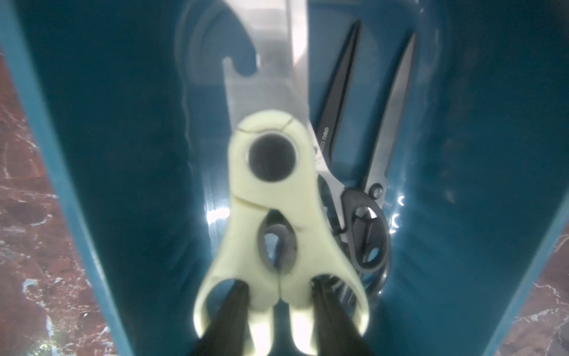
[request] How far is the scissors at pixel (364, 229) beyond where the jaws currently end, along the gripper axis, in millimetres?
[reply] Still 38mm.
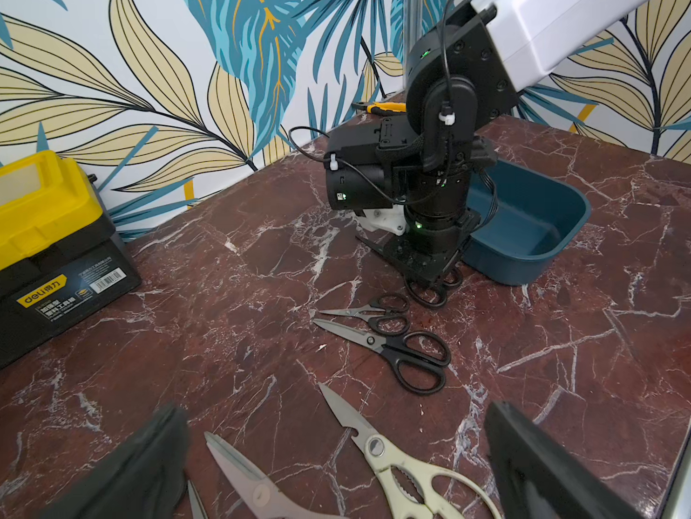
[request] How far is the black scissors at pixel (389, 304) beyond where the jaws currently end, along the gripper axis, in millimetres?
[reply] Still 268mm.
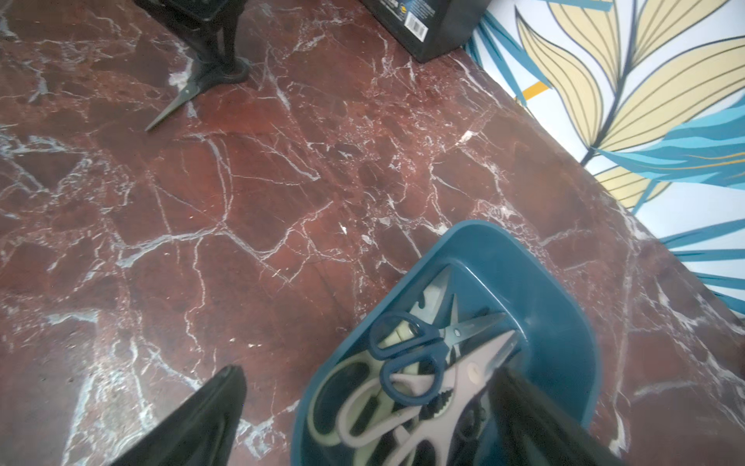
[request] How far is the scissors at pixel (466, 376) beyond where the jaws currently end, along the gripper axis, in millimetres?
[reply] Still 88mm.
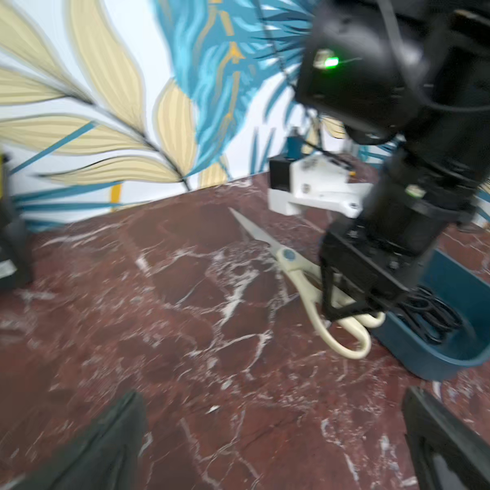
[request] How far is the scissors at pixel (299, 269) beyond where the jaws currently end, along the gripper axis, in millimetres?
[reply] Still 175mm.
